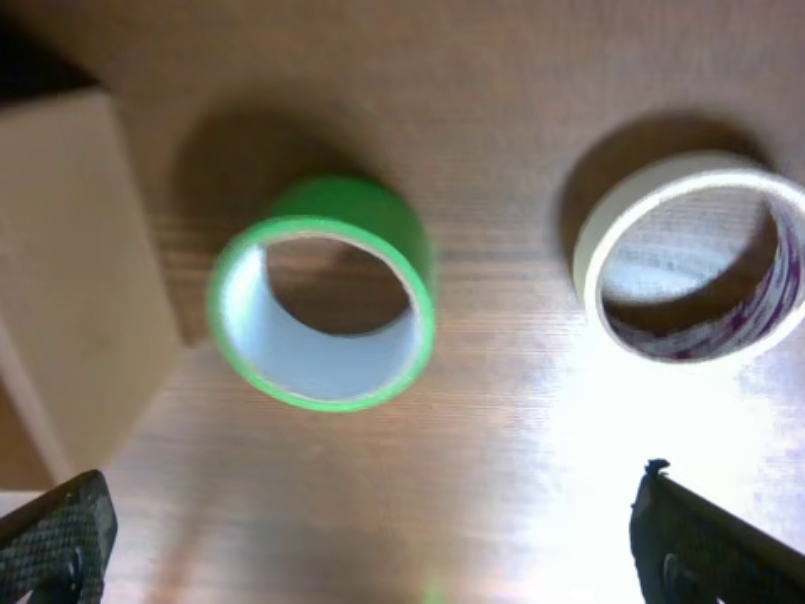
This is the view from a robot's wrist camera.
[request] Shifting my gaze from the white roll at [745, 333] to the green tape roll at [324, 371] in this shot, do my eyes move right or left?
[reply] left
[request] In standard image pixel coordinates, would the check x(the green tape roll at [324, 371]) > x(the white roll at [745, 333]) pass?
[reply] no
